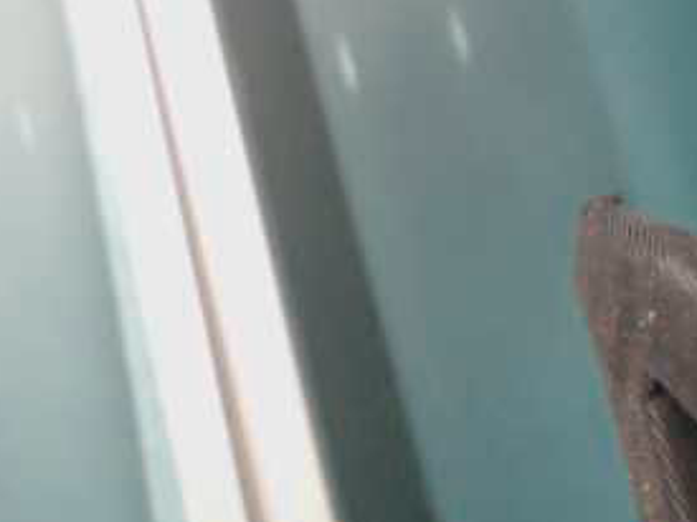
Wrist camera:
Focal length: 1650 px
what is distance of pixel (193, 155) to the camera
~14.3 inches
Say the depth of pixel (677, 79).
~16.4 inches
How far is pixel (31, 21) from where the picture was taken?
~17.1 inches
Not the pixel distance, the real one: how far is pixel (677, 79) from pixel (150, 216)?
~5.6 inches
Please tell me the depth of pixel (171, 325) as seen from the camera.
~13.9 inches
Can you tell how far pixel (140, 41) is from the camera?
~14.5 inches
